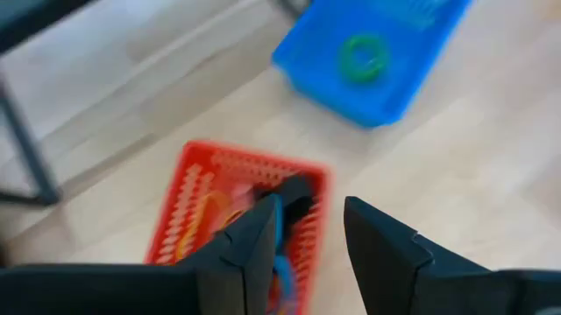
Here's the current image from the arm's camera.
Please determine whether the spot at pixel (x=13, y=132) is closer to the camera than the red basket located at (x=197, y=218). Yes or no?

No.

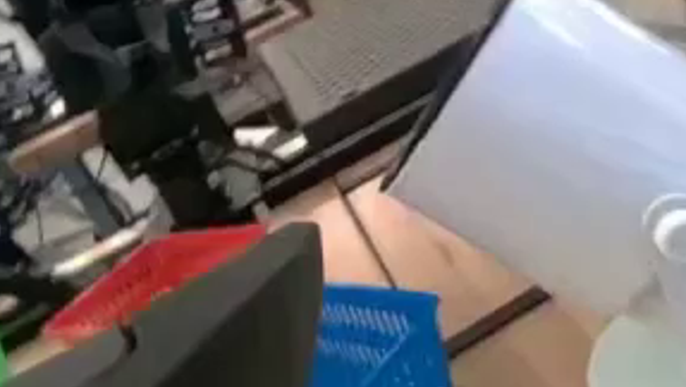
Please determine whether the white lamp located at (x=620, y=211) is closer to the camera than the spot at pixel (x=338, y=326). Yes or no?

Yes.

